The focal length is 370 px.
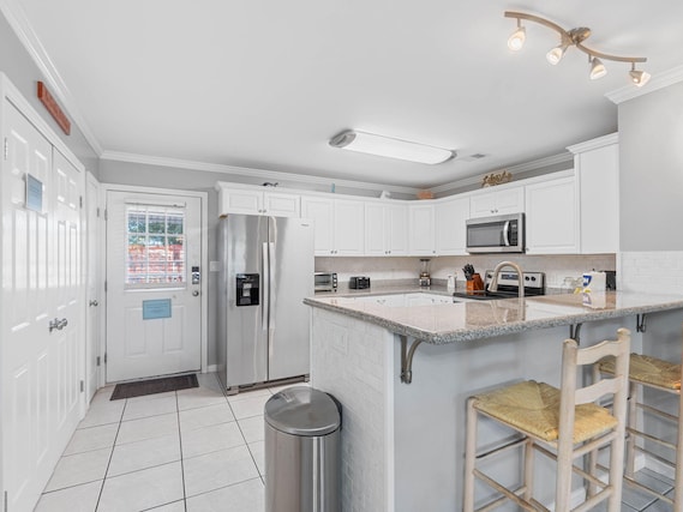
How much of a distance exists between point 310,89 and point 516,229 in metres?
2.56

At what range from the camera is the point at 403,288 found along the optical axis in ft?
16.6

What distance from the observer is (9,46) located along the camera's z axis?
1.69 m

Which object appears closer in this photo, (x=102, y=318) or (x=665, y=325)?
(x=665, y=325)

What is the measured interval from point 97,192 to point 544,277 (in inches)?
183

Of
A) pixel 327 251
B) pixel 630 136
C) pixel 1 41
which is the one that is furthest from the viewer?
pixel 327 251

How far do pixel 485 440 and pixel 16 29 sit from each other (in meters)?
2.83

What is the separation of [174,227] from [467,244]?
334 cm

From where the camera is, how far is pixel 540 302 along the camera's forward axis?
1927mm

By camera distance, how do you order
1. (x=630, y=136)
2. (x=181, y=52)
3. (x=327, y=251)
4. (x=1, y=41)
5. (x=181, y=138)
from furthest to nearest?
(x=327, y=251)
(x=181, y=138)
(x=630, y=136)
(x=181, y=52)
(x=1, y=41)

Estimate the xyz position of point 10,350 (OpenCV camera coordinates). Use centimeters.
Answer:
(-144, 41, 165)

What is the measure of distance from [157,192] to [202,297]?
1226 mm

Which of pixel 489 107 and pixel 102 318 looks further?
pixel 102 318

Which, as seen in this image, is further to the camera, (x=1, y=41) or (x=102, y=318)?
(x=102, y=318)

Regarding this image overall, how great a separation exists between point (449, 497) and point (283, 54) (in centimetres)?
228

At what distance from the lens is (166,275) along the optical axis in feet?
13.3

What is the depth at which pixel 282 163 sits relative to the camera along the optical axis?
4092 millimetres

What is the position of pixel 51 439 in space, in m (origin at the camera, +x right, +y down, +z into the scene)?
(-1.72, 1.09, 2.25)

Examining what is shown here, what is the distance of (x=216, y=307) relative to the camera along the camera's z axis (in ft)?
14.0

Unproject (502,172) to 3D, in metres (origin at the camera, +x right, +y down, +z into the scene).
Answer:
(1.87, -0.98, 4.22)

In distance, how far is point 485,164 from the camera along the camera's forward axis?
4.12 m

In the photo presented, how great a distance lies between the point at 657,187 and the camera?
7.21ft

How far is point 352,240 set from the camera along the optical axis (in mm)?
4623
